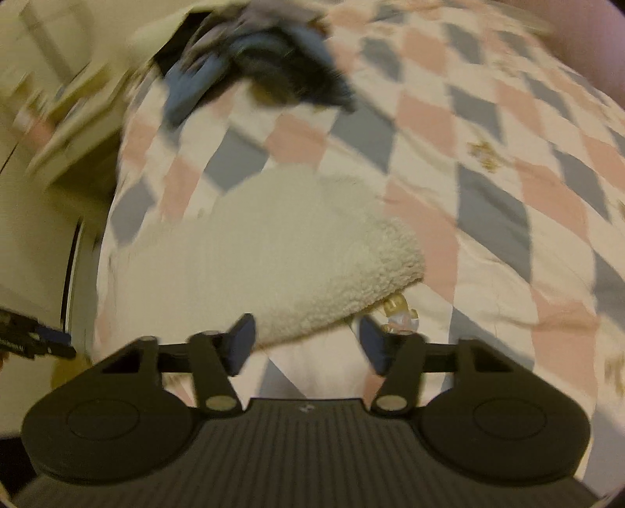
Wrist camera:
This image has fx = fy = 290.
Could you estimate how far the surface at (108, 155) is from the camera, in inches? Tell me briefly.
Maybe 47.0 inches.

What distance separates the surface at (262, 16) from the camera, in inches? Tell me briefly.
Roughly 18.6 inches from the viewpoint.

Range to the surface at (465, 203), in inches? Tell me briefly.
Approximately 15.6 inches.

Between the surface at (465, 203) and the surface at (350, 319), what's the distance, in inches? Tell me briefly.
I'd say 9.8 inches.

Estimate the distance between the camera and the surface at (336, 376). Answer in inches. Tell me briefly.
It's about 12.6 inches away.

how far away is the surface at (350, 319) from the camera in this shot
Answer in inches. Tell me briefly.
About 13.6 inches from the camera.

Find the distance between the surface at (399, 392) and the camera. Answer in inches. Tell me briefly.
The depth is 2.4 inches.

